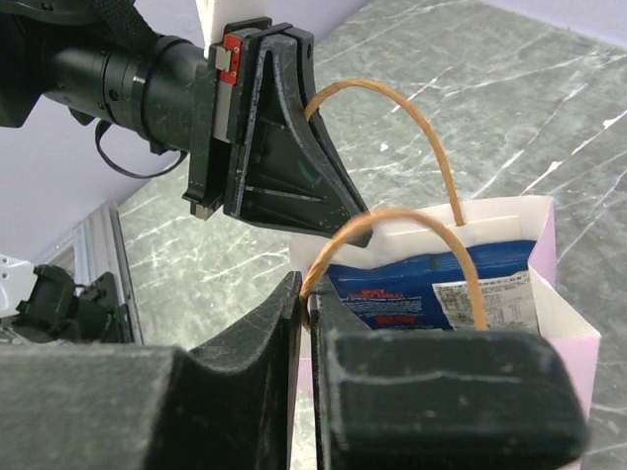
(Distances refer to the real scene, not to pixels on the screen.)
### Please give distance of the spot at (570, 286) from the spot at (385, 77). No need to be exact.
About 403 mm.

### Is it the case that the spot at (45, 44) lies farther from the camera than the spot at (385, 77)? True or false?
False.

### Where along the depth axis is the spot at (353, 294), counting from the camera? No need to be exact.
About 250 mm.

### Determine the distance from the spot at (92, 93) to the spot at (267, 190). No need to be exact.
About 108 mm.

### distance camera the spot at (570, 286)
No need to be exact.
About 344 mm.

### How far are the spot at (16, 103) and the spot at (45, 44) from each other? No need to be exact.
About 37 mm.

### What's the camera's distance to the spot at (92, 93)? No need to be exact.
About 208 mm.

